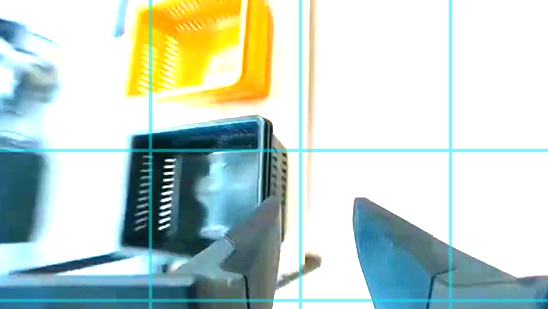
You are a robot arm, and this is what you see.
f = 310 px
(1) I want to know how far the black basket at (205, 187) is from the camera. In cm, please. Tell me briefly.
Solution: About 33.8 cm from the camera.
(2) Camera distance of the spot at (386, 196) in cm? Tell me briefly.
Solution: The spot at (386, 196) sits about 30.7 cm away.
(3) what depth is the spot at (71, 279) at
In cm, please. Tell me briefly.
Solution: The depth is 3.6 cm.
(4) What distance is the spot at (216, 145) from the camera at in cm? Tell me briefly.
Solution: It's about 31.7 cm away.
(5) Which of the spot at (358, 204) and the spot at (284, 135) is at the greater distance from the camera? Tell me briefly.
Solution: The spot at (284, 135), I'd say.
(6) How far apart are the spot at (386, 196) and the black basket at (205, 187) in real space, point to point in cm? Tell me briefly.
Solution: Just about 18.9 cm.
